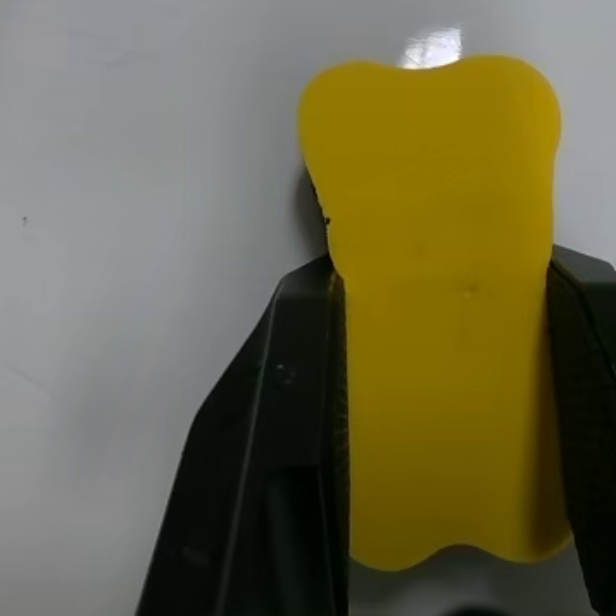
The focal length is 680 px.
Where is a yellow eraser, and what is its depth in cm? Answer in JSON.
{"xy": [433, 302], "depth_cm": 8.8}
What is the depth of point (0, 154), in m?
0.106
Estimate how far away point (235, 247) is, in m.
0.106
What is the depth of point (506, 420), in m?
0.085
